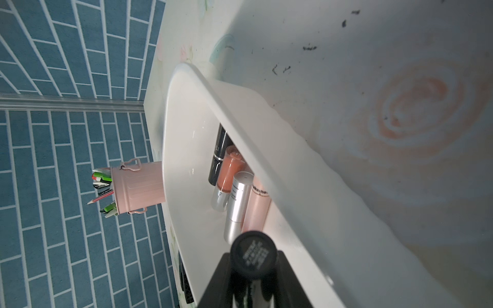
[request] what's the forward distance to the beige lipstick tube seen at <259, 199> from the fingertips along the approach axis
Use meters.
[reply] 0.05 m
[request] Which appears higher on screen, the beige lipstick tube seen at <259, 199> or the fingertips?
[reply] the beige lipstick tube seen at <259, 199>
